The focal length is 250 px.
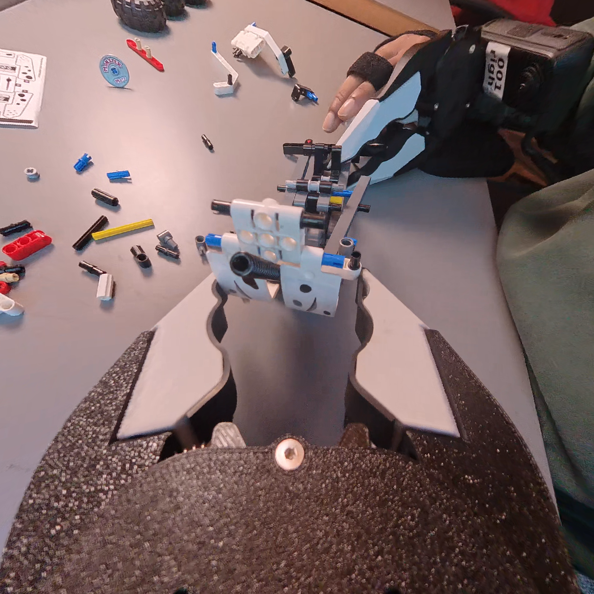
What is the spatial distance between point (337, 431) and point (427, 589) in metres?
0.130

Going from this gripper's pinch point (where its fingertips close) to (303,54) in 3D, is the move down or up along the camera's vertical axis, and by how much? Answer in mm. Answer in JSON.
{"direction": "up", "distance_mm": 343}

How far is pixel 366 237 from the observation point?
240mm

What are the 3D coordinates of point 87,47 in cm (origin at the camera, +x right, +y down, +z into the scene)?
(-22.2, -26.4, 26.4)

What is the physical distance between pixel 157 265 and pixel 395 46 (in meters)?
0.284

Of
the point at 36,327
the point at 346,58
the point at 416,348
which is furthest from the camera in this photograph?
the point at 346,58

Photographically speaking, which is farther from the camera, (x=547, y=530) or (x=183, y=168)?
(x=183, y=168)

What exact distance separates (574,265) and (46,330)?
1.222ft

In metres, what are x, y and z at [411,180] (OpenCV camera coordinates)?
(0.136, -0.139, 0.297)

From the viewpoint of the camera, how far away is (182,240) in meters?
0.193

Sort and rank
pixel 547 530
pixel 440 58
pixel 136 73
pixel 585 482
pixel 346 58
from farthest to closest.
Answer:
pixel 346 58
pixel 136 73
pixel 440 58
pixel 585 482
pixel 547 530

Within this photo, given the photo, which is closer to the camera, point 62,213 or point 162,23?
point 62,213

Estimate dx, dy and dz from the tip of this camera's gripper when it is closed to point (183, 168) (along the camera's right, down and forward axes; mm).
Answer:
(-102, -101, 71)

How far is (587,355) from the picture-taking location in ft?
0.587

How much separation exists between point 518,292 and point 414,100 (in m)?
0.195

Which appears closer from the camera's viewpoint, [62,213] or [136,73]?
[62,213]

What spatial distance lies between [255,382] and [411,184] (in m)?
0.281

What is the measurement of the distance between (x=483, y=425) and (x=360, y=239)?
0.197 meters

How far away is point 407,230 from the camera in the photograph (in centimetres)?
25.7

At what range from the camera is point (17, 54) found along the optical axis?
234mm

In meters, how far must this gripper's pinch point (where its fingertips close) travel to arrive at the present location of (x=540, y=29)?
0.256

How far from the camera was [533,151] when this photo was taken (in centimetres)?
32.6

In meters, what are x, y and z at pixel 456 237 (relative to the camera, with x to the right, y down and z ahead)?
(0.174, -0.065, 0.271)

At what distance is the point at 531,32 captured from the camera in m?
0.184

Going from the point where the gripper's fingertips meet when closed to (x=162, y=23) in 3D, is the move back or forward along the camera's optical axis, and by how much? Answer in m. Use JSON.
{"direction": "forward", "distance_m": 0.149}

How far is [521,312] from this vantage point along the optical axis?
0.220 metres

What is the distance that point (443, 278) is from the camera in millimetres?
240
